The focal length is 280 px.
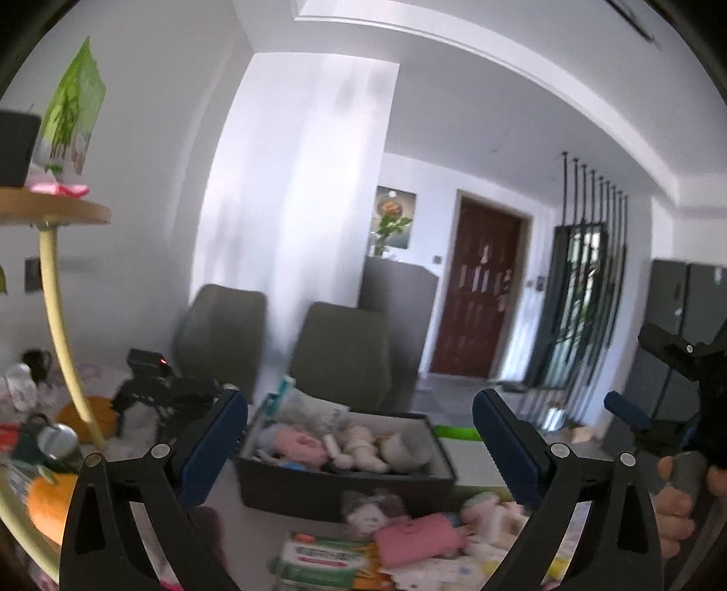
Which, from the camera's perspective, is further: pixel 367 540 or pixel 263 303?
pixel 263 303

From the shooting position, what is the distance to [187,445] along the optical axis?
68 mm

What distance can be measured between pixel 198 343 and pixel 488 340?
3032 millimetres

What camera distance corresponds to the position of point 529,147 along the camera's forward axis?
64.59 inches

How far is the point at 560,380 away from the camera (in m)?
2.111

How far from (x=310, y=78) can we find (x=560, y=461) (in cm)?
173.0

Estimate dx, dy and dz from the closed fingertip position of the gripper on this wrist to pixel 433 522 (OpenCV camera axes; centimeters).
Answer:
(10.0, 25.3, 16.3)

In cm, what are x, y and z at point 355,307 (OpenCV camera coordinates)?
(-2.5, -1.6, 134.8)

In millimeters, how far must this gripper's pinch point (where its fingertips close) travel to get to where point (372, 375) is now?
1148

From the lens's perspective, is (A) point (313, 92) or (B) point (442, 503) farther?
(A) point (313, 92)

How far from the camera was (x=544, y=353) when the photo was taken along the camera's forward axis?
9.176 feet

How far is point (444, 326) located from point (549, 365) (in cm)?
126.5

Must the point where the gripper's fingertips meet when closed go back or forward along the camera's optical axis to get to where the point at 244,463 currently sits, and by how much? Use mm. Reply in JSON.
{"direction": "forward", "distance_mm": 173}

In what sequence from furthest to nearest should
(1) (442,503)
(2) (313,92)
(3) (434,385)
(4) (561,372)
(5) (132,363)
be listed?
(3) (434,385) → (4) (561,372) → (2) (313,92) → (5) (132,363) → (1) (442,503)

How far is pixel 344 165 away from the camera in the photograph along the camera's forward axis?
1238 mm

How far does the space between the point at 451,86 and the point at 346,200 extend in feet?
3.425

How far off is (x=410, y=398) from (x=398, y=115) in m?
1.990

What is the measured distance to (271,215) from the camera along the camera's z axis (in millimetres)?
1258

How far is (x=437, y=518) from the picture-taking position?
0.300m

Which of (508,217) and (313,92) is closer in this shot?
(313,92)

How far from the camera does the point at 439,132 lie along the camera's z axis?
190.1 centimetres

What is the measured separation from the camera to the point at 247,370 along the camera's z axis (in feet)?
3.879

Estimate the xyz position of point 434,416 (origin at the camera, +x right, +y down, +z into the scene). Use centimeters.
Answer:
(61.0, 87.4, 215.1)

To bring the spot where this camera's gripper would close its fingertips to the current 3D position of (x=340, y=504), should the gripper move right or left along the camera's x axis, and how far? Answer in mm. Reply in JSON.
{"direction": "left", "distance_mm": 27}

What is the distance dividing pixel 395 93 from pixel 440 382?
273.4cm

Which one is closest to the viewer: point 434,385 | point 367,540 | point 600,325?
point 367,540

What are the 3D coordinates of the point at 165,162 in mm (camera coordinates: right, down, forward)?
(-778, -594, 803)
